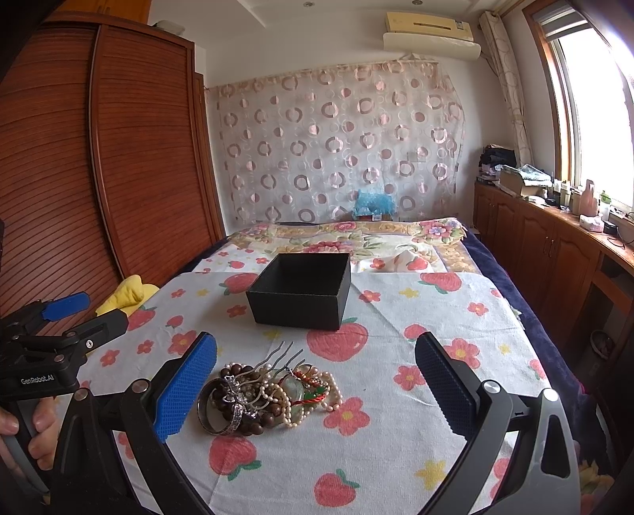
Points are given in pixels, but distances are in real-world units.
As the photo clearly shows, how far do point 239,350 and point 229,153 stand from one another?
7.456 feet

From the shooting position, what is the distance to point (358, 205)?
82.79 inches

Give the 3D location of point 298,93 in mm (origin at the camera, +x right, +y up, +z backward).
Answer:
(-149, 1514, -1743)

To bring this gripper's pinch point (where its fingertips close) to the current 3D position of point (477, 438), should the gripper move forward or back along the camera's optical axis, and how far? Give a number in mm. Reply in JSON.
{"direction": "back", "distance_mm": 89}

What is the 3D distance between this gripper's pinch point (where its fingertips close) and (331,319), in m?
0.185

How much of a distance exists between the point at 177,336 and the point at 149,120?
1097 millimetres

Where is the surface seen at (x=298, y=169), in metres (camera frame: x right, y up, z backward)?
(-0.148, 0.871, -2.060)

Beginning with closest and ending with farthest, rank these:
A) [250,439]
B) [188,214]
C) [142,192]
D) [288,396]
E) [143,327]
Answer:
[250,439] → [288,396] → [143,327] → [142,192] → [188,214]

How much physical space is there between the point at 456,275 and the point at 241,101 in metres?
2.324

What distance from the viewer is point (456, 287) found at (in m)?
0.367

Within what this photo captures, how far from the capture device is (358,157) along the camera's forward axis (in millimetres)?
1945

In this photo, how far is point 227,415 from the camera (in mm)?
200

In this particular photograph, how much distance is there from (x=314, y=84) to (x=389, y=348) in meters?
2.193

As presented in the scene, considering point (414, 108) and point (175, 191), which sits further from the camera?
point (414, 108)

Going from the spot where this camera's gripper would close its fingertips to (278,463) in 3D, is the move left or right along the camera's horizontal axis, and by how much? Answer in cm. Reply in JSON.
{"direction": "left", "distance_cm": 3.4}

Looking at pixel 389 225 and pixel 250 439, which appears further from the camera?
pixel 389 225

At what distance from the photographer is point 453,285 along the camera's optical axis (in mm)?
372

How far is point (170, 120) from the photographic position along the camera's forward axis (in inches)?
37.19

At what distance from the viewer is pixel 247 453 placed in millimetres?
171

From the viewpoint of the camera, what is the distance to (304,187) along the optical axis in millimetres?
2132

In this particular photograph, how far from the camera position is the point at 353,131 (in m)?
1.839

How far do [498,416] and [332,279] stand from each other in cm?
36.7

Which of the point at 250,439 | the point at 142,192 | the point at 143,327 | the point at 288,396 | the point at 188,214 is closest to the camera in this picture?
the point at 250,439

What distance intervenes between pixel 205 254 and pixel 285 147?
1.307 meters

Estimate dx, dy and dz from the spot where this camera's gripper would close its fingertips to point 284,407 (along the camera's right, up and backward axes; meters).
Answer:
(-0.030, -0.095, -0.072)

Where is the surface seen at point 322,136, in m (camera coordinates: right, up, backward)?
(0.058, 1.130, -1.898)

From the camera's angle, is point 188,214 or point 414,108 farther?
point 414,108
